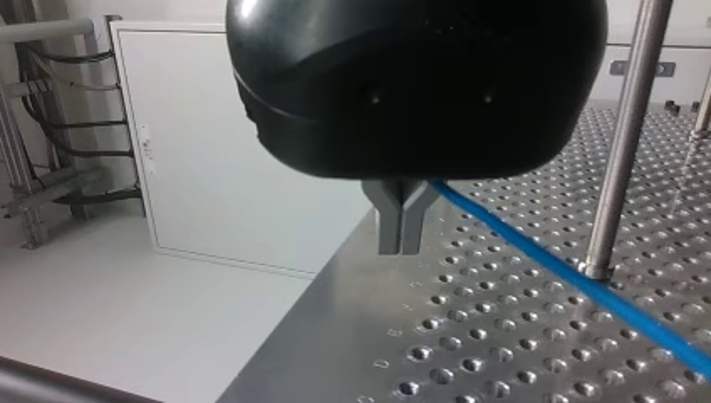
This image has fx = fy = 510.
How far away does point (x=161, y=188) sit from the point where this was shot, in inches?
Around 61.1 in

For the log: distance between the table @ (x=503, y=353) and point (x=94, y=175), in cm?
Around 195.5 cm

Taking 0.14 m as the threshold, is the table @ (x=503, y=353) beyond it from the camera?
Yes

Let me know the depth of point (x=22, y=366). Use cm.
Around 23.2 cm

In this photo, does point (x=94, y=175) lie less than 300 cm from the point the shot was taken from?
Yes

